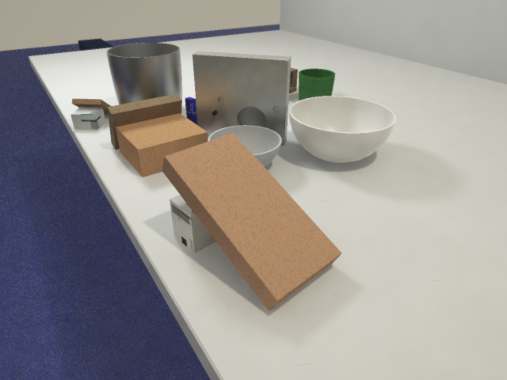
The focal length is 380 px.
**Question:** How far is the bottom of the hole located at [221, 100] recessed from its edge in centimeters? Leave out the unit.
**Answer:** 0.5

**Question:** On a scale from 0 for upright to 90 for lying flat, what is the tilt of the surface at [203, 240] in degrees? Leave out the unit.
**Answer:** 0

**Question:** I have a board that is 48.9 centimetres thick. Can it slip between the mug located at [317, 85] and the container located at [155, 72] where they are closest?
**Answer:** no

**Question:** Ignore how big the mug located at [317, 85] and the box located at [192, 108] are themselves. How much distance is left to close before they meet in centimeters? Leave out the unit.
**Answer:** 24.4

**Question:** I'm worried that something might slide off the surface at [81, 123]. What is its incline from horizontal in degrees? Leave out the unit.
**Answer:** 90

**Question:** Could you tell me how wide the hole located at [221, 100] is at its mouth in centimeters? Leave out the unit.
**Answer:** 1.1

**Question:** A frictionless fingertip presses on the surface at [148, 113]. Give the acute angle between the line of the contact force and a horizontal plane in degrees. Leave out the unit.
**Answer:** 19

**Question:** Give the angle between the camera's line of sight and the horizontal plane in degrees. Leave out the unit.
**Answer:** 32

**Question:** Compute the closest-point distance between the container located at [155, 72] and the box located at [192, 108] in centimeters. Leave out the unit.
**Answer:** 5.2

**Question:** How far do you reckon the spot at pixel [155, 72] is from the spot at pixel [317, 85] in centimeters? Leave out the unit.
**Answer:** 32.2

